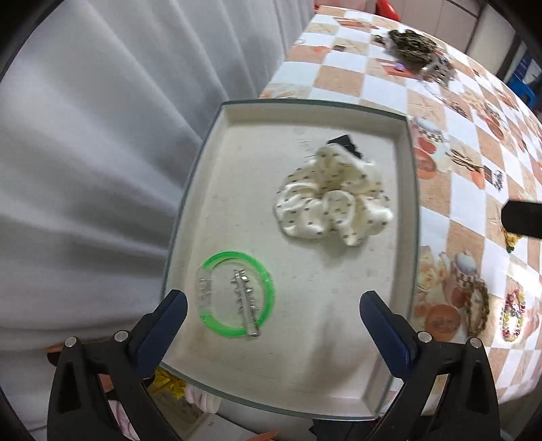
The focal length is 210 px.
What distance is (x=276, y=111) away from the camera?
0.686ft

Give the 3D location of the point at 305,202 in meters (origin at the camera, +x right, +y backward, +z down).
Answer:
(0.027, -0.172, -0.024)

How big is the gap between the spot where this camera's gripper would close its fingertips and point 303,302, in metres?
0.059

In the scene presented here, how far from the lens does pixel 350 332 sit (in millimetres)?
162

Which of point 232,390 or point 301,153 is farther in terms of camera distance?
point 301,153

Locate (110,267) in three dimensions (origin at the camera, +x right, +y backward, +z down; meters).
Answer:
(-0.407, -0.405, 0.090)

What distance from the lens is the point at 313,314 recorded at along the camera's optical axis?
172 mm

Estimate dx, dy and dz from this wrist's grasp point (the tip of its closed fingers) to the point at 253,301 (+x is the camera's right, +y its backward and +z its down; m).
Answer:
(-0.017, -0.051, 0.028)

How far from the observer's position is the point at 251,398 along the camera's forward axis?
0.141m

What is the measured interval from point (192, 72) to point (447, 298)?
1.956 feet

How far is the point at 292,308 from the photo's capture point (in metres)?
0.176

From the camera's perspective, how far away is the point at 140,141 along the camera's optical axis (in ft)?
1.193

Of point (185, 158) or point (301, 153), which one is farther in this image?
point (185, 158)

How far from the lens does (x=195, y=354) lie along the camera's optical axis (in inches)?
7.25

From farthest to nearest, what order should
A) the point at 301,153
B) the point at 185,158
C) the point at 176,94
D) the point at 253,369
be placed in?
the point at 185,158, the point at 176,94, the point at 301,153, the point at 253,369

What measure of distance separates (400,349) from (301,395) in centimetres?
14.4

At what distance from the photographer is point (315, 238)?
0.563 feet

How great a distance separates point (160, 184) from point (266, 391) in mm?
495

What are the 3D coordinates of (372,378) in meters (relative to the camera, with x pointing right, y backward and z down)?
(0.094, -0.145, 0.138)

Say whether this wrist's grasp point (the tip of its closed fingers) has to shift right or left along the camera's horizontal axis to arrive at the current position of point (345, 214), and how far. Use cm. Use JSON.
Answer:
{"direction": "right", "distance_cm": 5.2}

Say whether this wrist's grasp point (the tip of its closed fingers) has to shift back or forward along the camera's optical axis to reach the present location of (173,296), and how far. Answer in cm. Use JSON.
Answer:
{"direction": "back", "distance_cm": 3.8}

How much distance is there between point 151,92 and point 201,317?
0.408 meters

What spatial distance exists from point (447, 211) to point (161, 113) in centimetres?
51.8

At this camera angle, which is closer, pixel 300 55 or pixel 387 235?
pixel 387 235

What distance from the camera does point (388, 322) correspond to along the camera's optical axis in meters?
0.076

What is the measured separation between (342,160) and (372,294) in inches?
3.72

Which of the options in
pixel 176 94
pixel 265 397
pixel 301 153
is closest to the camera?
pixel 265 397
